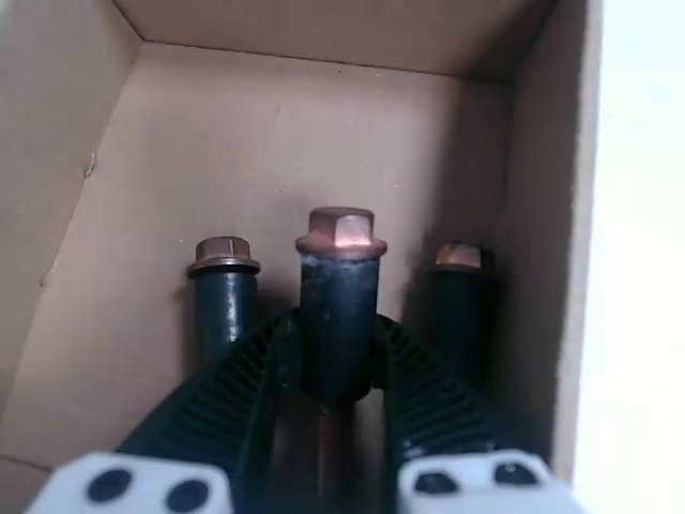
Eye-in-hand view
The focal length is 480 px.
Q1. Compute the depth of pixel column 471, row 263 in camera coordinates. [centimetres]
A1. It's about 13.1 cm away.

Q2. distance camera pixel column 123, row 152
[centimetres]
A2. It's 16.4 cm away.

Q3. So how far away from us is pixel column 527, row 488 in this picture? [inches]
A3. Roughly 2.9 in from the viewpoint.

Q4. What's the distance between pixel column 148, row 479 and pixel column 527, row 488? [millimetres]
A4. Looks like 57 mm.

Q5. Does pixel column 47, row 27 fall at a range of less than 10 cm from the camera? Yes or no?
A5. no

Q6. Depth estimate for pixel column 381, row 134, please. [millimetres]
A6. Roughly 159 mm.

